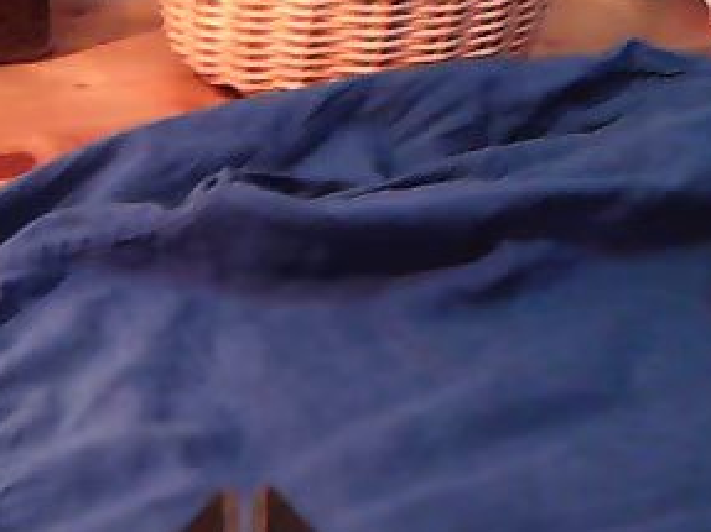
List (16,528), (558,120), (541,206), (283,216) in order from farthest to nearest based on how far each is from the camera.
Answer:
(558,120)
(541,206)
(283,216)
(16,528)

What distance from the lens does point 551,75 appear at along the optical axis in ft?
2.019

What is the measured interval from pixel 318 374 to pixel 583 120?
0.255 meters

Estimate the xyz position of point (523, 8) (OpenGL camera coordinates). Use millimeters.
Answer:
(90, 140, -629)

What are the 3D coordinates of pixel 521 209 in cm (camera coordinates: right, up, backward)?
(6.9, 2.4, -48.6)

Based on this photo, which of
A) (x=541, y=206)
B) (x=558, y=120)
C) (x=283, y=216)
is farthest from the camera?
(x=558, y=120)

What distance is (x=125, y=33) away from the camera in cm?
69.0

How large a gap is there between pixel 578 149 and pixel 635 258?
2.31 inches

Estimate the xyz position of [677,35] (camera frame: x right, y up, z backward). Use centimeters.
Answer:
(20.6, 15.0, -76.8)

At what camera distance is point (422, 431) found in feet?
1.354

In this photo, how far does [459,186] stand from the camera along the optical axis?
0.484m

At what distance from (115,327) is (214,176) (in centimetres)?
7.9

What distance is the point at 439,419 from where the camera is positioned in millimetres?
419

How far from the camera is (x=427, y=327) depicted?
0.466 metres

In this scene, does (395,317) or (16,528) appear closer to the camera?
(16,528)

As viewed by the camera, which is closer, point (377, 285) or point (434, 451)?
point (434, 451)

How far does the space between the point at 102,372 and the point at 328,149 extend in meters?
0.187

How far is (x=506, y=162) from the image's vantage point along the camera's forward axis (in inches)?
20.85

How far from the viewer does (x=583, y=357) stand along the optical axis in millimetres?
463

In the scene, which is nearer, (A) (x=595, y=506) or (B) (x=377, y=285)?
(A) (x=595, y=506)

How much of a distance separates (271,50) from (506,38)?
0.129 metres

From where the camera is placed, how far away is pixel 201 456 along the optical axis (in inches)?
15.14

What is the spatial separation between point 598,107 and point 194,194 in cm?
25.7
